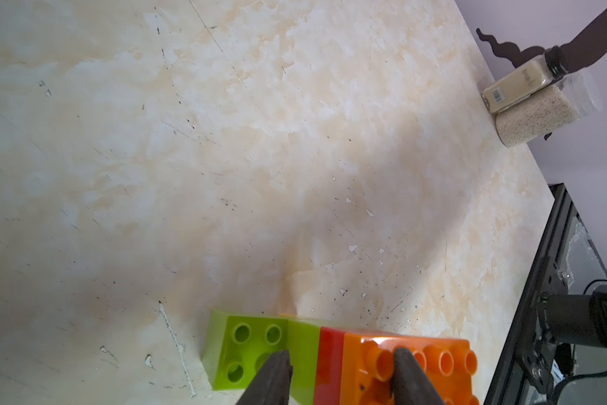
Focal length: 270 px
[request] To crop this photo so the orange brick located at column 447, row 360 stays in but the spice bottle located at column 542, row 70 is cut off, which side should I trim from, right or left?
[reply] right
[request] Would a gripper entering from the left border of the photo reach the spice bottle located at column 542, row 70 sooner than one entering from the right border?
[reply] no
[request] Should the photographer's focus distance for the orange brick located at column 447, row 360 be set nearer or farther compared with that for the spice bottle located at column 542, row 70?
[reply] nearer
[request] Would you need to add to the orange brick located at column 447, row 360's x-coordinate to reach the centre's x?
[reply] no
